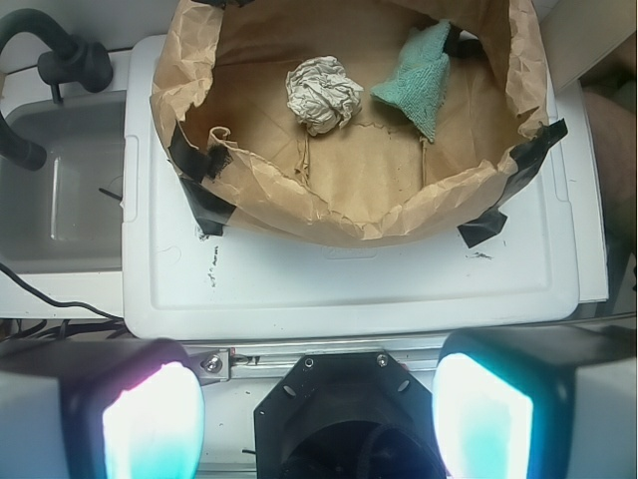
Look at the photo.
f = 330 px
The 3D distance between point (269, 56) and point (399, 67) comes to 12.0 cm.
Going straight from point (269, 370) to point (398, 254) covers 14.9 cm.
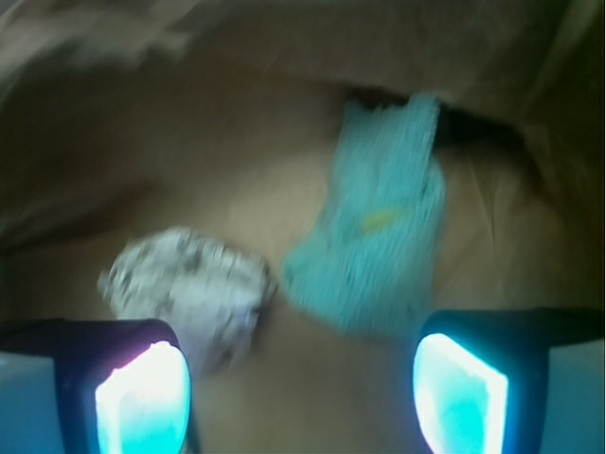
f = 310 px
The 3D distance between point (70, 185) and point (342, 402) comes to 15.7 cm.
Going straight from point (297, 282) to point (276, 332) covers 3.8 cm.
